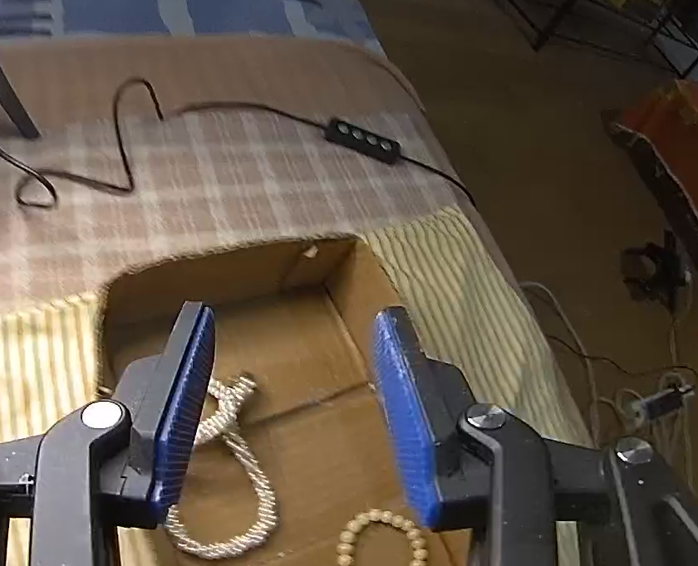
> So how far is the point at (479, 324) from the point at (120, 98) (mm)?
Approximately 352mm.
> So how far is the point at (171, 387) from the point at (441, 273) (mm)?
Approximately 347mm.
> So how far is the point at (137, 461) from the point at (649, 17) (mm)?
Approximately 2464mm.
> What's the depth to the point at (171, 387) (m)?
Approximately 0.09m.
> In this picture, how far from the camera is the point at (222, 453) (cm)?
Approximately 28cm.
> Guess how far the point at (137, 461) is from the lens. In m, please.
Approximately 0.07m.
